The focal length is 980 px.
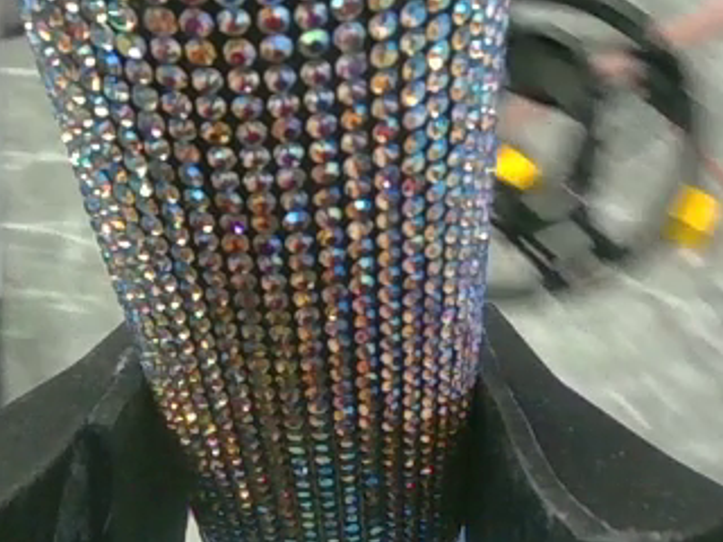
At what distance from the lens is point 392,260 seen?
84 mm

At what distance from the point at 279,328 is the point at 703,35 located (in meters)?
0.411

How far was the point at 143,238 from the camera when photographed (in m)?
0.083

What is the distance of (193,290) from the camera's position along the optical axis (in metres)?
0.085

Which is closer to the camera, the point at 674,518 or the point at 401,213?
the point at 674,518

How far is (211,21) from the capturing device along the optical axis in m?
0.065

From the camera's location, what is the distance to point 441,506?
0.380 ft

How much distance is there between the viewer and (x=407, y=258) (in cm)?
8.4

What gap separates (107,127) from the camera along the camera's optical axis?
7.5 cm

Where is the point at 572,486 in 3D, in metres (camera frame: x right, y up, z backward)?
(0.016, -0.017, -0.078)

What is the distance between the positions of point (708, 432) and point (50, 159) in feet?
1.546

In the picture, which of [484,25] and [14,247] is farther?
[14,247]

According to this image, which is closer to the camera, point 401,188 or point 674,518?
point 674,518

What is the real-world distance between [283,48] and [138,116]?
0.013 m

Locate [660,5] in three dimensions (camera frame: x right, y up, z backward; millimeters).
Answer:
(218, 193, -696)

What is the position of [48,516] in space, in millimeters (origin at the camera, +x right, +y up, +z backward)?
(-23, -18, -75)

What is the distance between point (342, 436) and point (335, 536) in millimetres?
18

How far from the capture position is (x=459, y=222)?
0.282 feet

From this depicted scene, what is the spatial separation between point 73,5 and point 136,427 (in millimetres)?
47

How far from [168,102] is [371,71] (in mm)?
15

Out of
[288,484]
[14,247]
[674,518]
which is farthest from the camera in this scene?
[14,247]

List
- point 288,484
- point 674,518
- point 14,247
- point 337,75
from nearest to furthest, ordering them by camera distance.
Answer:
point 674,518 → point 337,75 → point 288,484 → point 14,247

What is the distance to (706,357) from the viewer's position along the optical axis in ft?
1.877
